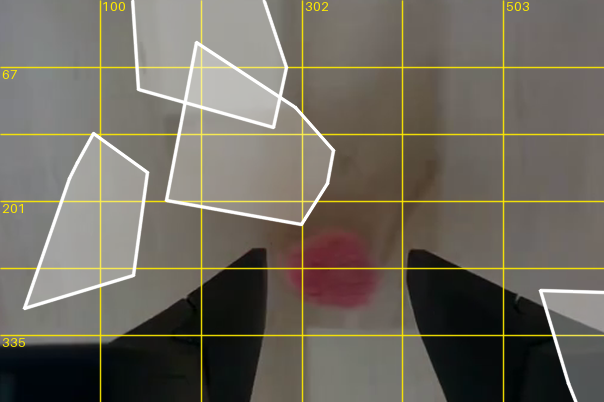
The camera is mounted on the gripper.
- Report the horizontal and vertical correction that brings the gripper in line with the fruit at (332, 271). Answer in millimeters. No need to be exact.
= left: 1; down: 10
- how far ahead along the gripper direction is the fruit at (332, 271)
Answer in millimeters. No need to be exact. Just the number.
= 17
